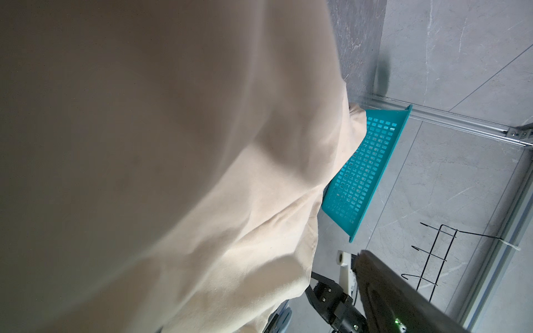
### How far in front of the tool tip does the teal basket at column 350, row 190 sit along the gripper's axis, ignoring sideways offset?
That'd be 12.9 inches.

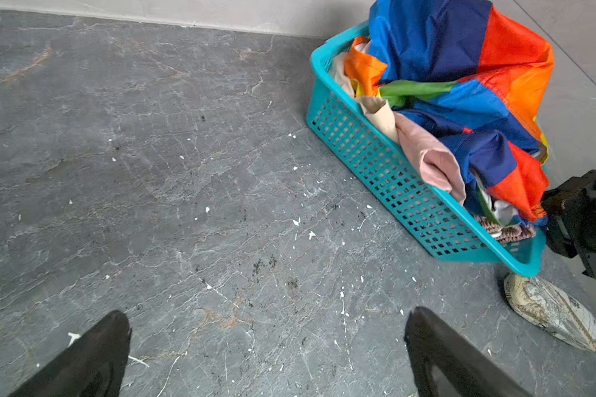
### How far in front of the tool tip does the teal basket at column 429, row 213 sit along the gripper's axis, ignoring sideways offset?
That'd be 9.5 inches.

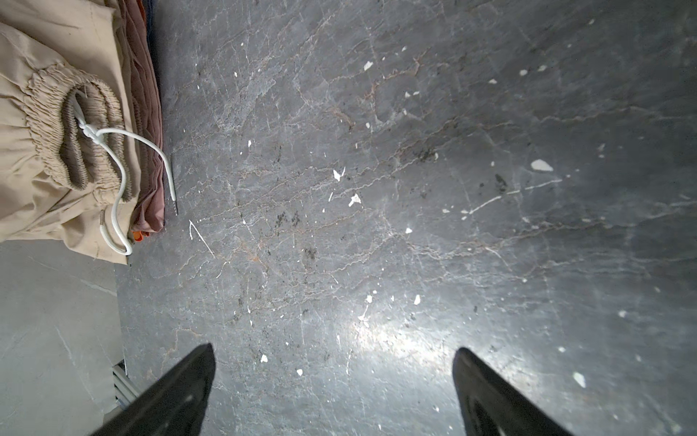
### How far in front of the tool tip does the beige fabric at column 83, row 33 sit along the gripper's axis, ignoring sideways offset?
That'd be 11.6 inches.

